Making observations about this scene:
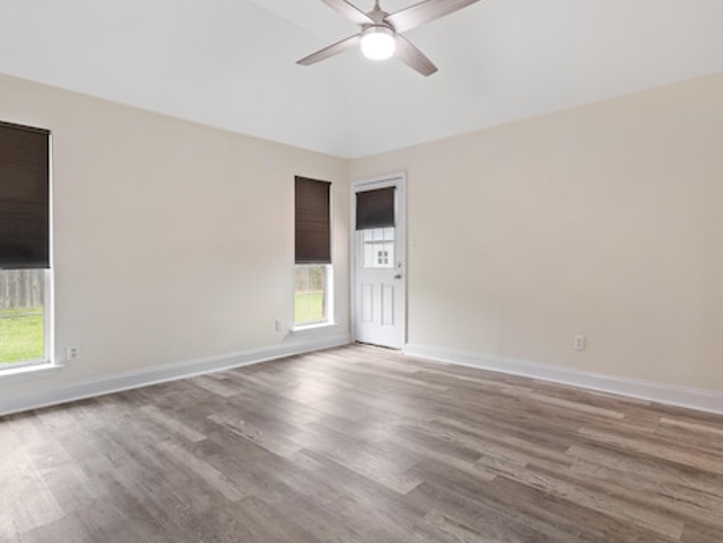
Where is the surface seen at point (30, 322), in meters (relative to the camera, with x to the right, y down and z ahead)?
(-2.72, 0.41, 3.67)

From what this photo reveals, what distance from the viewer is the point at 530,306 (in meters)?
4.06

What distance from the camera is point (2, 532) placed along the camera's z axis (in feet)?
6.65

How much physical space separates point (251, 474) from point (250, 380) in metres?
1.88

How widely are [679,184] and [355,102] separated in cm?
350

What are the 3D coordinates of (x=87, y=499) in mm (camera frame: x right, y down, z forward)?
(-1373, 1150, 2255)

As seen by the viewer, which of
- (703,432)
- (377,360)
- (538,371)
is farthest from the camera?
(377,360)

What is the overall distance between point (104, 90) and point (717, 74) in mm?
5147

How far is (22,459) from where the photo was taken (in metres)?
2.74

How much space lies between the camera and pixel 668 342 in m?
3.23

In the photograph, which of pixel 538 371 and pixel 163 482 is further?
pixel 538 371

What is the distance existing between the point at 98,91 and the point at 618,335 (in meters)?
5.13

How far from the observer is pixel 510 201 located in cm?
418

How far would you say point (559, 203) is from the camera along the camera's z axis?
3814 mm

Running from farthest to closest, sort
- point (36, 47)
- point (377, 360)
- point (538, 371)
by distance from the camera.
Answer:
point (377, 360), point (538, 371), point (36, 47)

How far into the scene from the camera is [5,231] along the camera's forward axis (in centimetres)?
345

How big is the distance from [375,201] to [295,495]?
4.02 metres

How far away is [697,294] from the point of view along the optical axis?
3.07 m

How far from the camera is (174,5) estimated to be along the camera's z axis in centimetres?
326

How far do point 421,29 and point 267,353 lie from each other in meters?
3.88

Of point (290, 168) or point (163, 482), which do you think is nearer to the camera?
point (163, 482)

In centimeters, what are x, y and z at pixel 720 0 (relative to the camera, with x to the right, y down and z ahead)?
(246, -185, 248)
